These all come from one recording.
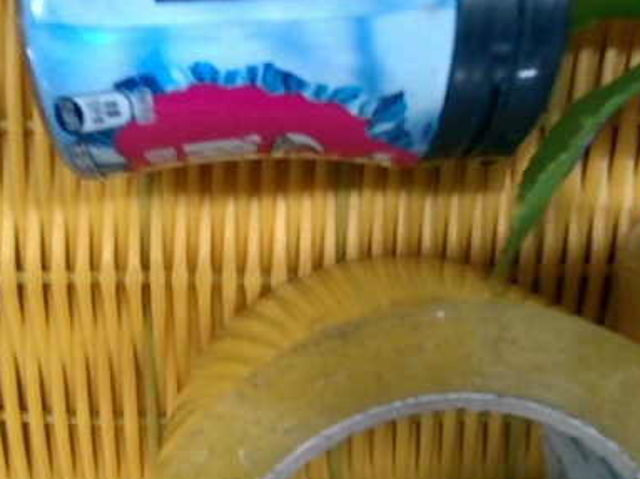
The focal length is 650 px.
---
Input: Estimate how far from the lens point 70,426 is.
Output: The depth is 0.149 m.
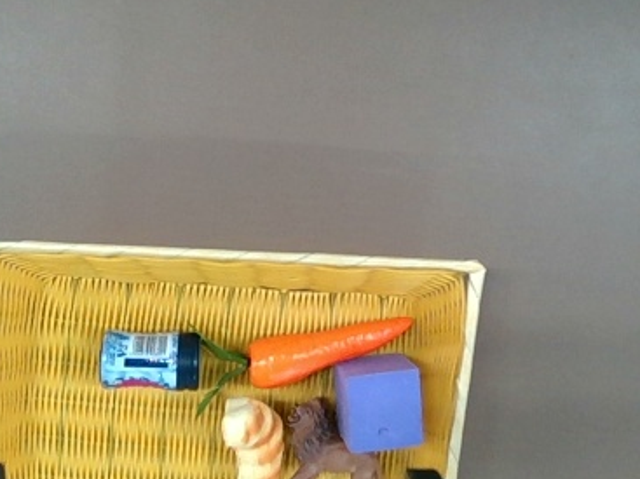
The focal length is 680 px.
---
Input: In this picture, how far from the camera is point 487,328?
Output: The depth is 0.598 m.
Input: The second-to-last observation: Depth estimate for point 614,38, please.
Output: Estimated at 0.138 m.
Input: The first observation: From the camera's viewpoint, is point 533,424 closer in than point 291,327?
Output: No.
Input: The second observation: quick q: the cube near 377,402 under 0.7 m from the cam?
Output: Yes.
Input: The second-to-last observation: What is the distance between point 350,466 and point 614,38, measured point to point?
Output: The distance is about 0.109 m.
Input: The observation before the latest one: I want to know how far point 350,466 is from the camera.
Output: Its depth is about 0.155 m.
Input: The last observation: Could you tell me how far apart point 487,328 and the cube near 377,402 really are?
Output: I'd say 0.129 m.
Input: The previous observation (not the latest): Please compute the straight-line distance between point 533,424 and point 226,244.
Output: Looks like 0.085 m.
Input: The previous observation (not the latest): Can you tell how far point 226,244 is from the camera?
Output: I'd estimate 0.142 m.
